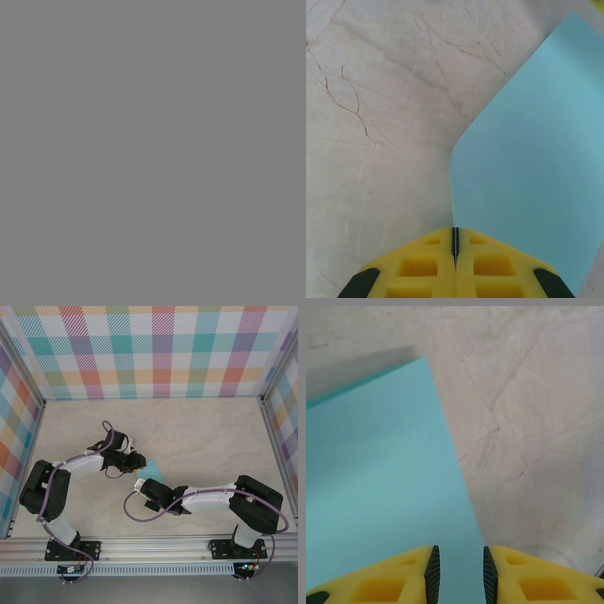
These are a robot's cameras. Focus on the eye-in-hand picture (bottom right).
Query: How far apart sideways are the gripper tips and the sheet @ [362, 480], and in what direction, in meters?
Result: Roughly 0.042 m left for the sheet @ [362, 480].
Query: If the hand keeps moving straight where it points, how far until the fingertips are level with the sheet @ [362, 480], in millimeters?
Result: About 37 mm, forward only.
